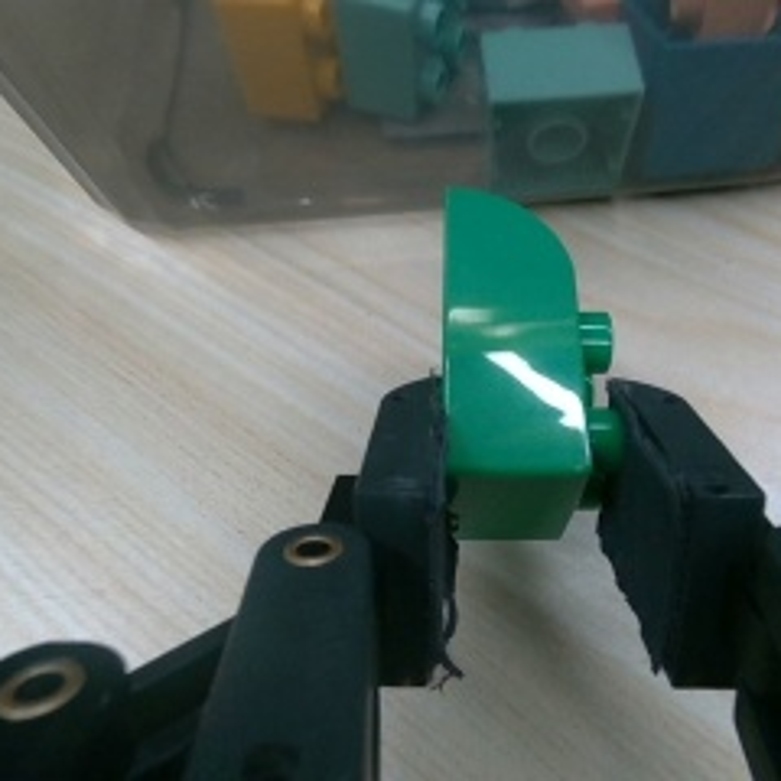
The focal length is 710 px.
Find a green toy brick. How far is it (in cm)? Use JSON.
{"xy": [567, 89], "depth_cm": 14.1}
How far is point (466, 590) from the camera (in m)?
0.130
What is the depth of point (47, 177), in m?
0.180
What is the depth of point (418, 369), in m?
0.152
